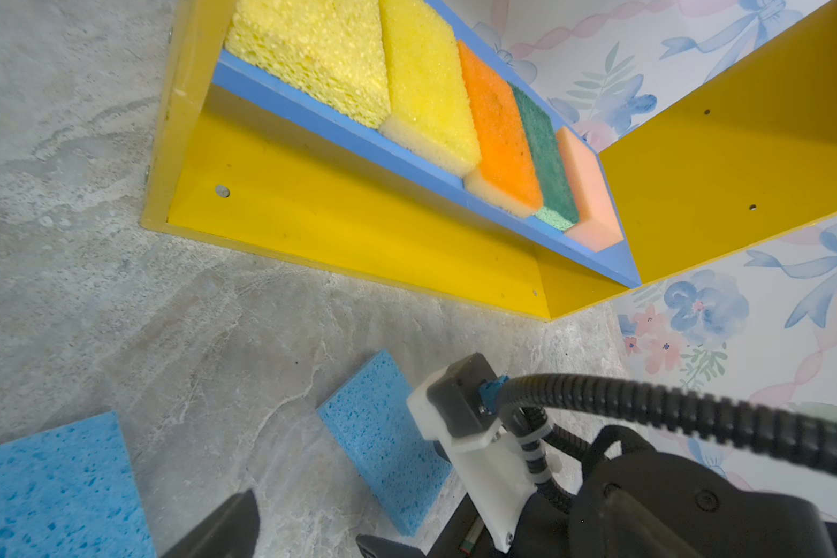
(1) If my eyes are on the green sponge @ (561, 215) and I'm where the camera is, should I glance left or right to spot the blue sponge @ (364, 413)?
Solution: Left.
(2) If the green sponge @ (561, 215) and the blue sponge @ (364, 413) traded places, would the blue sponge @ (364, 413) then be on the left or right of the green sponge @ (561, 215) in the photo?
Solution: Right.
